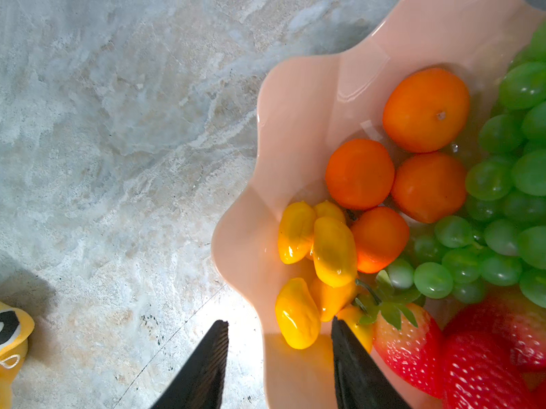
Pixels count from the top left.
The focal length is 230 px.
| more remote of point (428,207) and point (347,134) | point (347,134) |
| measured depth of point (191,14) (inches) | 8.5 |
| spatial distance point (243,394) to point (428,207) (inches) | 8.2 |
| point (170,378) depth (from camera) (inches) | 8.9 |
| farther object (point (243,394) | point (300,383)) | point (243,394) |
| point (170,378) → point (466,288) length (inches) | 10.1 |
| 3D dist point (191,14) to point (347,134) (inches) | 7.4 |
